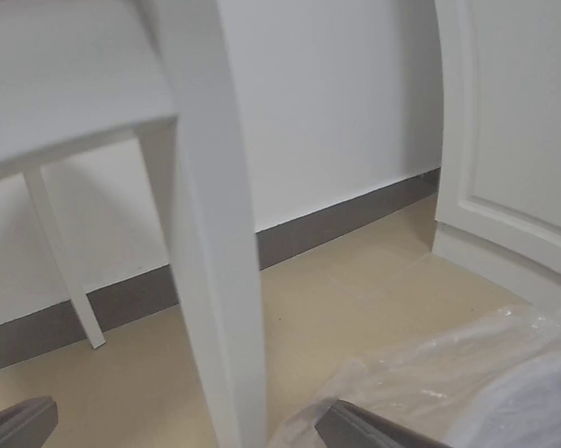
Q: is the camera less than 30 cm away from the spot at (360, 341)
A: No
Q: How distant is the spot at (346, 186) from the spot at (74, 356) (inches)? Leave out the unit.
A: 28.2
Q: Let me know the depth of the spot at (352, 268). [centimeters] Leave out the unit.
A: 64.5
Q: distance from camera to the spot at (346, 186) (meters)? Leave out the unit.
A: 0.750
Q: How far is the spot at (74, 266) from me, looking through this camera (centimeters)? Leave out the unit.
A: 38.8
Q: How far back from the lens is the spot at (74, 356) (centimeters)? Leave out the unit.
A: 37.7
